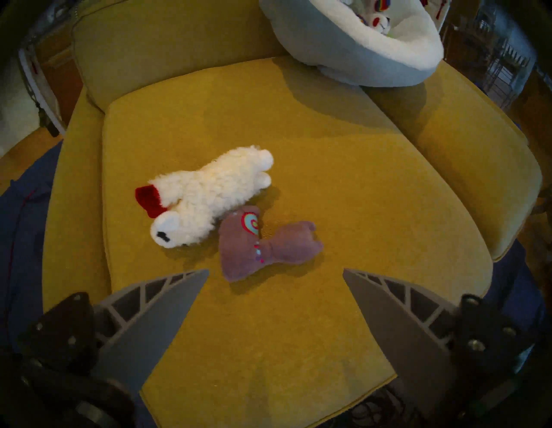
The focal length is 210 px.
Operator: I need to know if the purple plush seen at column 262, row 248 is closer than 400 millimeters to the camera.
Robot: yep
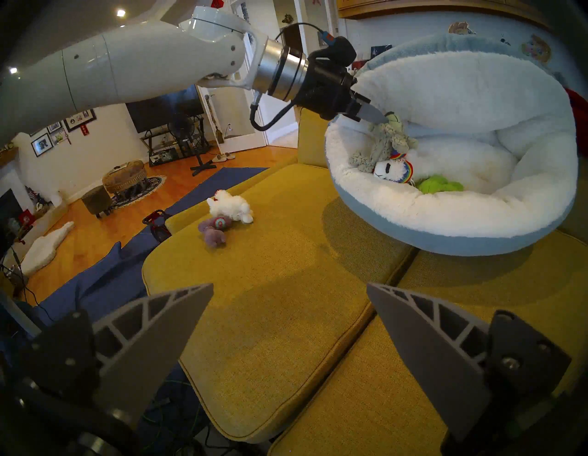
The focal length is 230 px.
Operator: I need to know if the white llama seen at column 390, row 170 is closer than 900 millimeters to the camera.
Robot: yep
